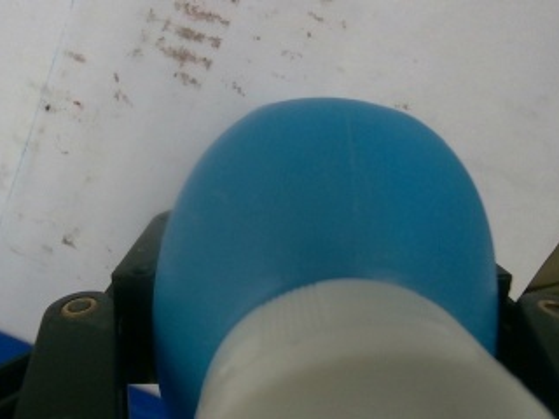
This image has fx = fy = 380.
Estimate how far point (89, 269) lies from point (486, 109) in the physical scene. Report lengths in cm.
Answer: Around 24.1 centimetres.
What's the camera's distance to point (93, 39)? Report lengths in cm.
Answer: Around 19.0 centimetres.
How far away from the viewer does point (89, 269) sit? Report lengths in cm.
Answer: Around 21.9 centimetres.
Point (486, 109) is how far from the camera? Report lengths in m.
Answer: Around 0.210 metres.
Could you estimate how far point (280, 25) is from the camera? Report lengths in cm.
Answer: Around 19.5 centimetres.
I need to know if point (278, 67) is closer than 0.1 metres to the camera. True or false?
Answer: False.
